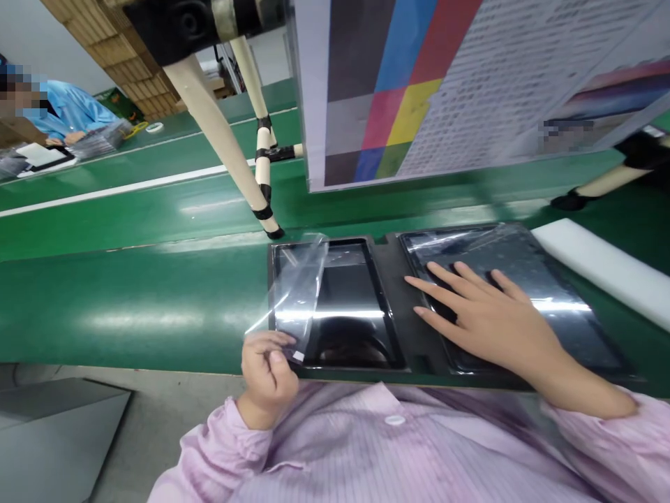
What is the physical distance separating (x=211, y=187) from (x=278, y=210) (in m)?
0.27

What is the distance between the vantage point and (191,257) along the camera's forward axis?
41.5cm

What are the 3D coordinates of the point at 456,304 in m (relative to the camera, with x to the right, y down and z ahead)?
(0.138, 0.086, 0.334)

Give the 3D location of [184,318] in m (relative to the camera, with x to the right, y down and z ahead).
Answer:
(-0.283, 0.173, 0.356)

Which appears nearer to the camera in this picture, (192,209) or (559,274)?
(559,274)

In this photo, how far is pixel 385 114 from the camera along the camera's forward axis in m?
0.21

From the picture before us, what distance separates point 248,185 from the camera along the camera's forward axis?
270 millimetres

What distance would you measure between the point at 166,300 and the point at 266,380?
0.30m

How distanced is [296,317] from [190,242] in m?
0.34

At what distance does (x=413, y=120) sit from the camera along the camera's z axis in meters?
0.22

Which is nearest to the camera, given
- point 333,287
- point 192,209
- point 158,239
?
point 158,239

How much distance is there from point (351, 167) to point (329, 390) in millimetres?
420

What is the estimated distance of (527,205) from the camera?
0.51m

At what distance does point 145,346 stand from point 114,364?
0.08 metres

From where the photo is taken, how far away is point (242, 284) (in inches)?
15.12

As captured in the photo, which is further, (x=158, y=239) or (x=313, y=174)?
(x=158, y=239)

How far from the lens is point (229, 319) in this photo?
354mm

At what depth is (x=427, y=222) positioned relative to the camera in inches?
18.87

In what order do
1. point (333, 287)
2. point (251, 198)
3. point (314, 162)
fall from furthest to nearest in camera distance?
point (333, 287), point (251, 198), point (314, 162)

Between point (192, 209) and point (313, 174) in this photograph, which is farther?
point (192, 209)

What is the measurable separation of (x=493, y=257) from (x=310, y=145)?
0.33 metres

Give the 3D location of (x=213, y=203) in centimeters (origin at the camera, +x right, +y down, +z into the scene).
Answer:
(-32.5, -17.5, 51.9)

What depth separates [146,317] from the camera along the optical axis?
35.6 cm
